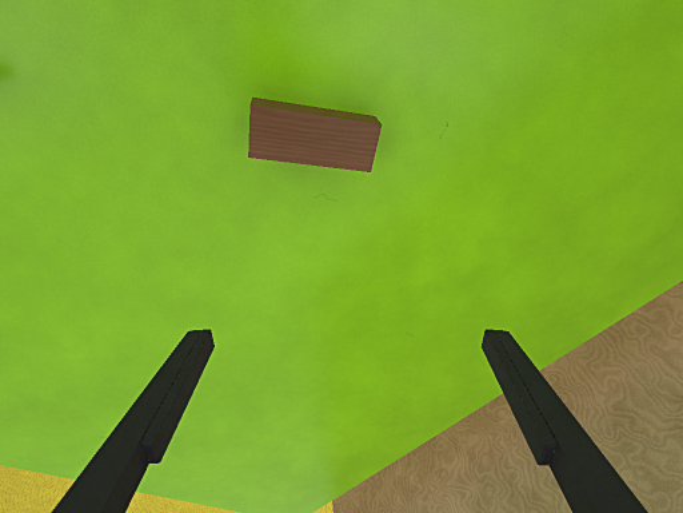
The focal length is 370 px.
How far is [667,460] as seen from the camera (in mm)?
302

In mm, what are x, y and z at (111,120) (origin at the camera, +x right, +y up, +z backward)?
(-106, 63, -169)

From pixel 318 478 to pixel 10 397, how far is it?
289 mm

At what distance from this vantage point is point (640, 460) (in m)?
0.314

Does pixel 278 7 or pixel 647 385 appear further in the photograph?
pixel 647 385

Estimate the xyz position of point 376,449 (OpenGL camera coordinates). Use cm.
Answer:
(3.7, -20.0, -37.9)

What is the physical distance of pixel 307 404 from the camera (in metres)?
0.317

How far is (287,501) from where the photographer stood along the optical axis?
420mm

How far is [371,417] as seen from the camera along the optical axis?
0.343 meters

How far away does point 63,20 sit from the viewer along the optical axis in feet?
0.479

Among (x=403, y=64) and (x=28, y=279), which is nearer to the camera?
(x=403, y=64)

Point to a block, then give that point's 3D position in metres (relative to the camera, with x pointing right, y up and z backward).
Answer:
[312,135], at (-0.013, 0.056, -0.170)

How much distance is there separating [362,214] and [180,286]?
12.1 centimetres

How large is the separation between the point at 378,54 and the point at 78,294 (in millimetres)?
217

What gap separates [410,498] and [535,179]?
0.414 meters

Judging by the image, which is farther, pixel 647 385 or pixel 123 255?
pixel 647 385

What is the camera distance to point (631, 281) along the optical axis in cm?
28.3

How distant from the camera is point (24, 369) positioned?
9.81 inches
